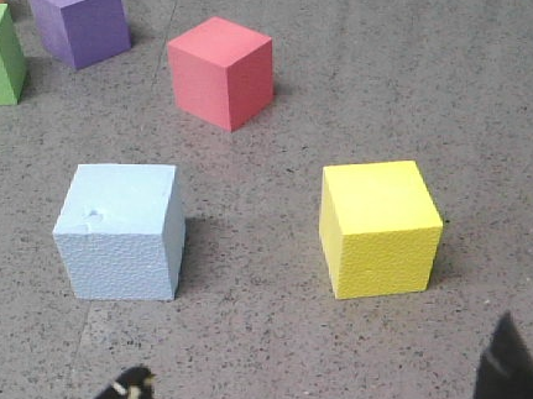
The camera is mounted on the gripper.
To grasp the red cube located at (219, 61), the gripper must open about eight centimetres.
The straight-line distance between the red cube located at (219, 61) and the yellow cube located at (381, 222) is twenty-one centimetres.
